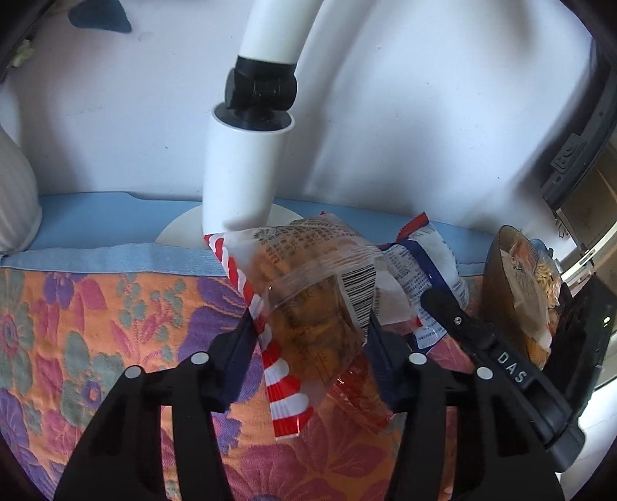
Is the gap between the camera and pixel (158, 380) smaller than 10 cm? yes
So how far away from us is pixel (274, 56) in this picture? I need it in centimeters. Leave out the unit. 7.4
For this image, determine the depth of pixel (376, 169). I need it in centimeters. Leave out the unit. 22.4
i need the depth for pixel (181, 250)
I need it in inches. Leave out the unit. 5.8
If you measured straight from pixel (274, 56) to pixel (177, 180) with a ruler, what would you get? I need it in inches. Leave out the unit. 6.3
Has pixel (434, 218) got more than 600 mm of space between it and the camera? no
